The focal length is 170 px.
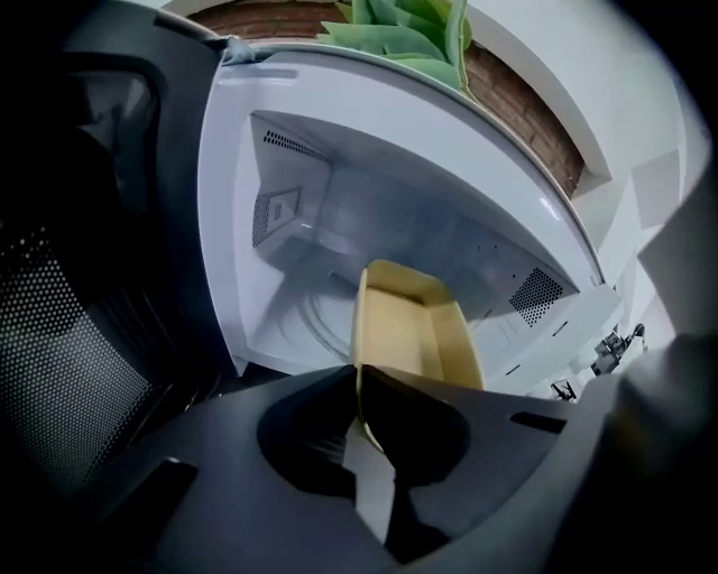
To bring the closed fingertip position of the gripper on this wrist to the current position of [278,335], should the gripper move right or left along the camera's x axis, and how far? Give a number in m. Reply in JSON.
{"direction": "left", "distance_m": 0.089}

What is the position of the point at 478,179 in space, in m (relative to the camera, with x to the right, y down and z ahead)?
(0.054, -0.046, 0.058)

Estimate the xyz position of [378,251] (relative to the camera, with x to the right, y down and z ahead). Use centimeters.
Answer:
(4.7, -7.0, 35.9)

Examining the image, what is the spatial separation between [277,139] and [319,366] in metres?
0.184

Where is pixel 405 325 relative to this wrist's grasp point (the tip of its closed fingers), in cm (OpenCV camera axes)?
(4.2, -1.0, 5.8)

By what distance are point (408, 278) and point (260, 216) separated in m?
0.169

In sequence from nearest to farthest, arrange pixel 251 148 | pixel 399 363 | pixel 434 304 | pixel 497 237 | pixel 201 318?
1. pixel 251 148
2. pixel 201 318
3. pixel 399 363
4. pixel 434 304
5. pixel 497 237

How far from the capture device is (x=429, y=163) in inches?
2.30

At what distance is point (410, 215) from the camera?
0.313 meters

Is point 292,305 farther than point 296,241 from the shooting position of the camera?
No

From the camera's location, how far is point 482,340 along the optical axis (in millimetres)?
194

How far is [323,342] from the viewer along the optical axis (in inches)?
6.88

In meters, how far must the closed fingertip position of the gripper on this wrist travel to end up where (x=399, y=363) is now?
0.052

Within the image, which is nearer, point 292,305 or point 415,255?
point 292,305

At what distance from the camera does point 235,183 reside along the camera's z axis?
0.064 m

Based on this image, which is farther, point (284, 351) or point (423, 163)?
point (284, 351)

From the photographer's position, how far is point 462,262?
11.03 inches

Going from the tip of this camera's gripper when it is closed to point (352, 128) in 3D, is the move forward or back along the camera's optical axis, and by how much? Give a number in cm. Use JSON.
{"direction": "back", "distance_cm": 5.9}

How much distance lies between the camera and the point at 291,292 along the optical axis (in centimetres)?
21.5

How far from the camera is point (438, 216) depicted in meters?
0.307

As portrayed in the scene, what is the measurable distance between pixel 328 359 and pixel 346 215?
262mm

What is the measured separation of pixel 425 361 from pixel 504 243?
0.671 ft

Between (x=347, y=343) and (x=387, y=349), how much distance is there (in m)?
0.052

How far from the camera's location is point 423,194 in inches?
11.11

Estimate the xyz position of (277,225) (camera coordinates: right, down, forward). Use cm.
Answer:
(-10.5, -7.7, 20.5)

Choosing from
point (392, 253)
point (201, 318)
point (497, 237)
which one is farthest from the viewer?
point (392, 253)

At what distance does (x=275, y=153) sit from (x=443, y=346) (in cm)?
21.5
